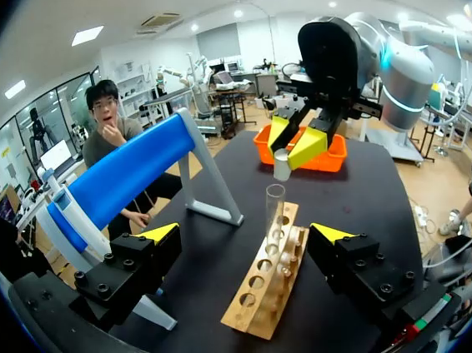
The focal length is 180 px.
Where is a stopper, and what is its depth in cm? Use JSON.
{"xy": [282, 166], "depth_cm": 17.4}
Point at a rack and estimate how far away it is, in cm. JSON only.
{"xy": [268, 279], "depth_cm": 20.4}
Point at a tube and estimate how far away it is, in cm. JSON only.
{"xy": [275, 204], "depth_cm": 18.1}
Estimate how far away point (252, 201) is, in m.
0.460
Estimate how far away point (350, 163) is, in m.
0.526
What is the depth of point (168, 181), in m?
1.055
